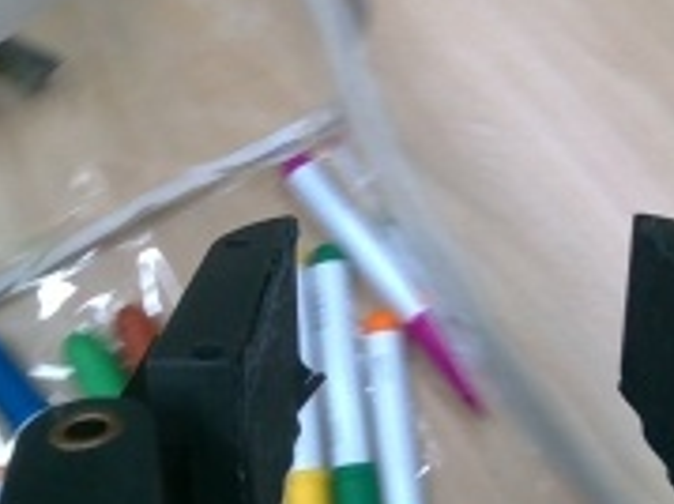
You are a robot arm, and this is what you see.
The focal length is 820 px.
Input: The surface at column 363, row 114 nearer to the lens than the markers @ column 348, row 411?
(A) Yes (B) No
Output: (B)
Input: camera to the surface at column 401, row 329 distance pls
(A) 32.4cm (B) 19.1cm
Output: (A)
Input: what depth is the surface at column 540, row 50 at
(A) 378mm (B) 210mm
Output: (A)
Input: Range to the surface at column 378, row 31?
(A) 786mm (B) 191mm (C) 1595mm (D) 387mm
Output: (D)
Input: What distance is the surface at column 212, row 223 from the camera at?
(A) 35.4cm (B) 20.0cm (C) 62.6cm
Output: (A)
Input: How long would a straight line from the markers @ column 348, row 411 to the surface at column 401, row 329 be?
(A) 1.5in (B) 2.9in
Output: (A)
